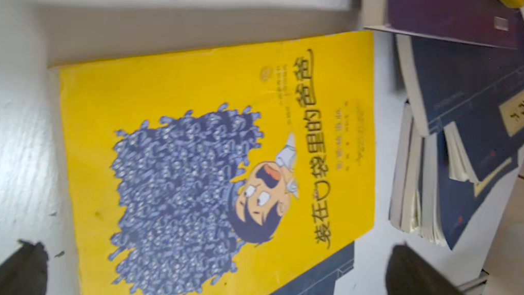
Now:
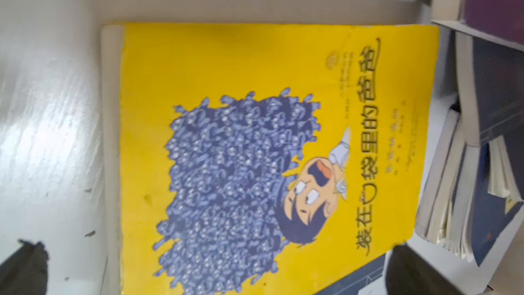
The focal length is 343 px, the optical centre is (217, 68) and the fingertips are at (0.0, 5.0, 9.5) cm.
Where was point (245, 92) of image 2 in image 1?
[183, 111]
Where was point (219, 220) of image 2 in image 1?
[172, 228]
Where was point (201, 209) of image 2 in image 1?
[153, 220]
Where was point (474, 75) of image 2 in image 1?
[415, 70]
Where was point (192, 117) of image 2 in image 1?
[133, 138]
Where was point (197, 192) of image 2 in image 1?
[147, 205]
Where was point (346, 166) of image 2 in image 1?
[294, 168]
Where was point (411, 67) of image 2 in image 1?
[348, 71]
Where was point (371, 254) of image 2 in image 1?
[333, 246]
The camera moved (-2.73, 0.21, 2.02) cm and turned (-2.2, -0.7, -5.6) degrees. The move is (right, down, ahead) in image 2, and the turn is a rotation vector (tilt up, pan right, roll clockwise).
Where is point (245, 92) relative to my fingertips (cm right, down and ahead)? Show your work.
Same point in image 1: (183, 111)
Lens distortion: small
With the camera's turn undone = (183, 111) rotated by (2.2, 0.7, 5.6) degrees = (184, 94)
Shift in x = 184 - 245 = -61 px
Pixels from centre = 184 - 217 = -33 px
Depth = (focal length * move right - pixels from centre * move ahead) / shift = (343 * (-2.73) - (-33) * 2.02) / (-61) = (-936.39 - (-66.66)) / (-61) = -869.73 / (-61) = 14.3 cm
Right of the camera = (x - centre x) * depth / focal length = (245 - 217) * 14.3 / 343 = 1.2 cm
Down from the camera = (y - centre y) * depth / focal length = (92 - 68) * 14.3 / 343 = 1.0 cm
From the fingertips = (right, down, depth) - fingertips = (1.2, 1.0, 14.3) - (0.0, 5.0, 9.5) = (1.2, -4.0, 4.8) cm
Between the fingers? no
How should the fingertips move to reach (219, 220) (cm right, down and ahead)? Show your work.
Same point in image 1: (172, 228)
Lens distortion: small
With the camera's turn undone = (172, 228) rotated by (2.2, 0.7, 5.6) degrees = (162, 207)
Shift in x = 162 - 219 = -57 px
Pixels from centre = 162 - 217 = -55 px
Depth = (focal length * move right - pixels from centre * move ahead) / shift = (343 * (-2.73) - (-55) * 2.02) / (-57) = (-936.39 - (-111.1)) / (-57) = -825.29 / (-57) = 14.5 cm
Right of the camera: about 0.1 cm
Down from the camera: about 6.0 cm
From the fingertips = (right, down, depth) - fingertips = (0.1, 6.0, 14.5) - (0.0, 5.0, 9.5) = (0.1, 1.0, 5.0) cm
Between the fingers? no
